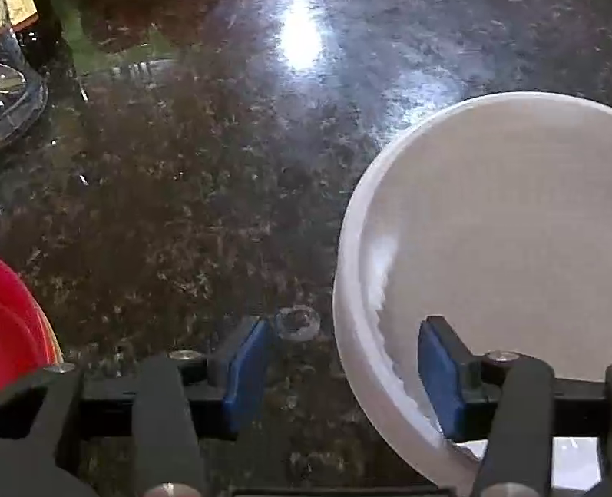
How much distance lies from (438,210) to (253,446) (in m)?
0.104

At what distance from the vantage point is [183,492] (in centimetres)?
6.4

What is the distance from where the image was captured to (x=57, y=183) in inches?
11.47

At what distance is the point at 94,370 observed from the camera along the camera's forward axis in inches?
8.60

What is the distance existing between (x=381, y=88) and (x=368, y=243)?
18.2cm

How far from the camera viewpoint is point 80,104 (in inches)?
13.20

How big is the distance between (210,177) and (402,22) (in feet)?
0.582

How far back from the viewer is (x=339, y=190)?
0.877 ft

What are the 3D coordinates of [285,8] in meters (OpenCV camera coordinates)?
(-0.016, -0.171, 0.385)

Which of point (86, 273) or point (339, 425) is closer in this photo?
point (339, 425)

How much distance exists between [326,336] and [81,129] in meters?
0.202

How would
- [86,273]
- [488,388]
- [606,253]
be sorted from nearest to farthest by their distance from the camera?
[488,388]
[606,253]
[86,273]

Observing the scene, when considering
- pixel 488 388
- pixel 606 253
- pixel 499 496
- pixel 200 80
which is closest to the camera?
pixel 499 496

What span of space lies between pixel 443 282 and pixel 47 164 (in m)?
0.238

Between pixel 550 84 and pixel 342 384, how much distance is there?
21.8cm

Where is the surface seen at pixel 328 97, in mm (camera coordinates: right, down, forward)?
(12, -84, 312)

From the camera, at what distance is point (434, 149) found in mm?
165

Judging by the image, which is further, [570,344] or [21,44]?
[21,44]

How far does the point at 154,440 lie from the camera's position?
0.248 ft

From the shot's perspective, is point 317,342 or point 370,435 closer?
point 370,435

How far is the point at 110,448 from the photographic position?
195 millimetres

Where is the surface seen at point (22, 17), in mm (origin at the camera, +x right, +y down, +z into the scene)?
(-204, -158, 346)

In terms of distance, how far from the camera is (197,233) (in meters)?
0.259
